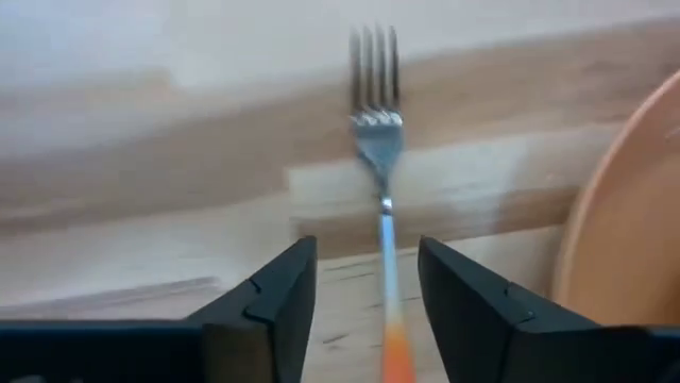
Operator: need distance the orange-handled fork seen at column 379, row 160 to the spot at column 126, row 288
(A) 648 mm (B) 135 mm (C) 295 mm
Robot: (B) 135 mm
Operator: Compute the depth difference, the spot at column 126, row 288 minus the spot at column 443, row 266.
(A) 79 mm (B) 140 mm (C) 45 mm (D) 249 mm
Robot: (A) 79 mm
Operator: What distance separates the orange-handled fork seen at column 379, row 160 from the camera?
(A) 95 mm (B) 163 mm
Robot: (B) 163 mm
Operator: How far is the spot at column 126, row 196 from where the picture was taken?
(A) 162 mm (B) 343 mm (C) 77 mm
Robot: (A) 162 mm
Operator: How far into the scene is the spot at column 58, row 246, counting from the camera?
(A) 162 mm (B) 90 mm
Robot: (A) 162 mm
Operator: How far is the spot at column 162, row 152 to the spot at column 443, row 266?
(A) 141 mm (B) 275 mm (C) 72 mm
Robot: (A) 141 mm
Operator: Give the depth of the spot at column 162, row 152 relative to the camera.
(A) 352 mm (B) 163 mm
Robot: (B) 163 mm
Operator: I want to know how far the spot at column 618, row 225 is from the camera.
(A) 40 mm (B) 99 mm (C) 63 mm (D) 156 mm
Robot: (D) 156 mm
